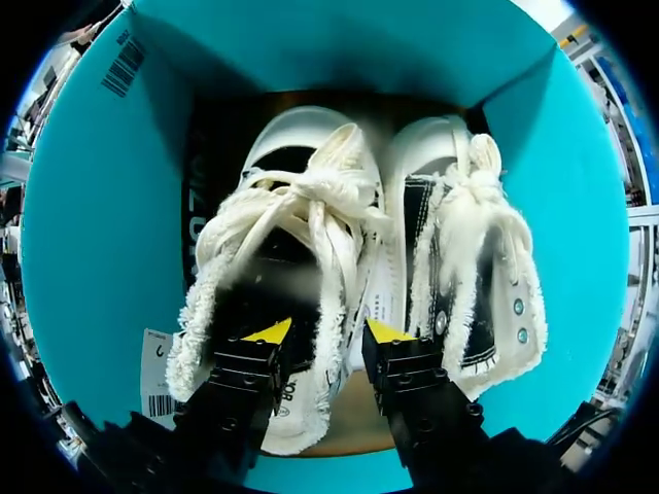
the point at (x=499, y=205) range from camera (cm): 9
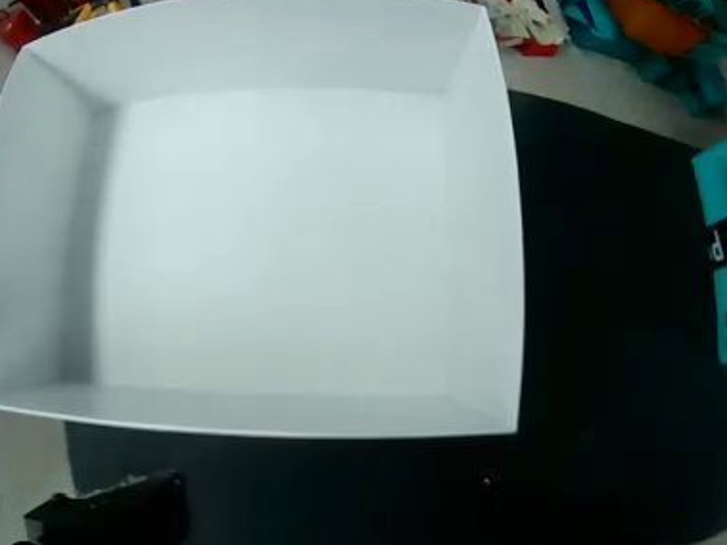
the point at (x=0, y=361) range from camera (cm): 23
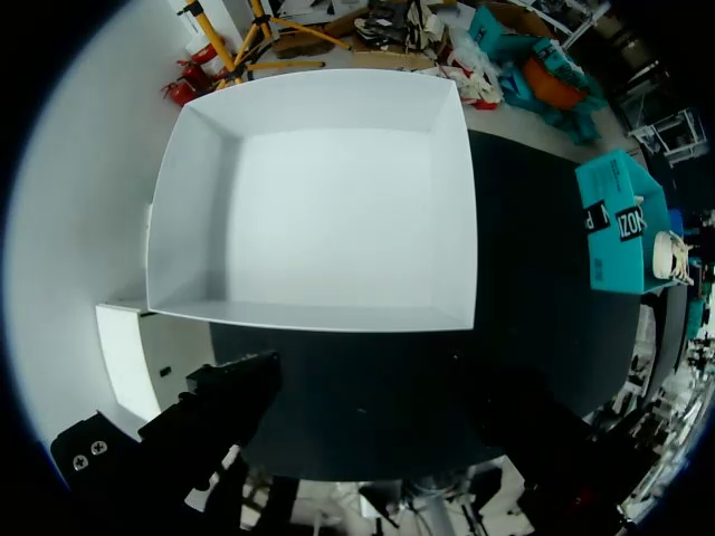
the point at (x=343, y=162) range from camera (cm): 34
